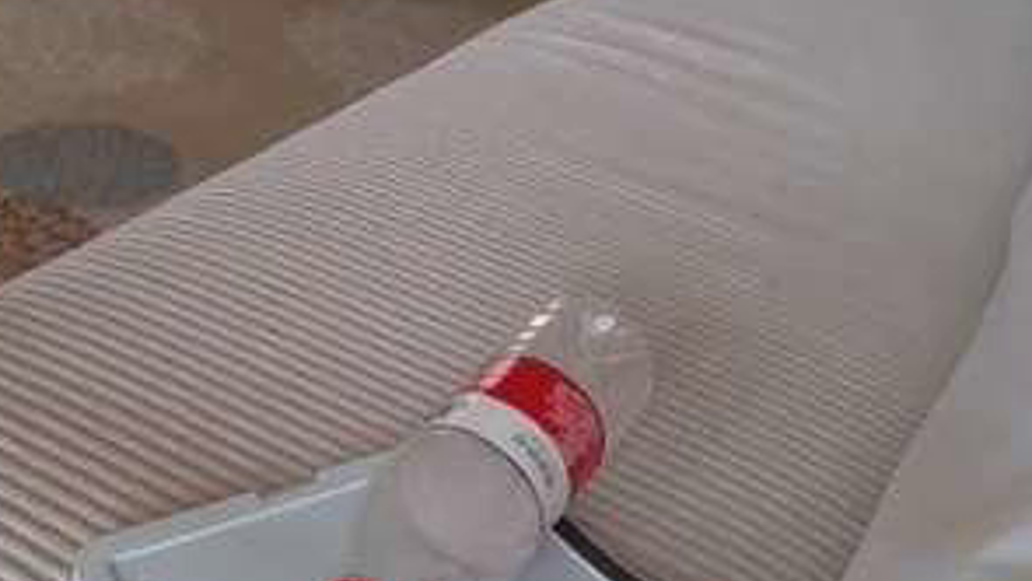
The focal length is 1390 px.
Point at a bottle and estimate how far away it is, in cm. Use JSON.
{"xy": [477, 488], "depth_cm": 51.4}
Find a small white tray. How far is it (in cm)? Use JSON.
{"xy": [236, 568], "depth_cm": 52.6}
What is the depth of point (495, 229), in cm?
79.2
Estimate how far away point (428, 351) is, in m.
0.676
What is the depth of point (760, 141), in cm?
94.5
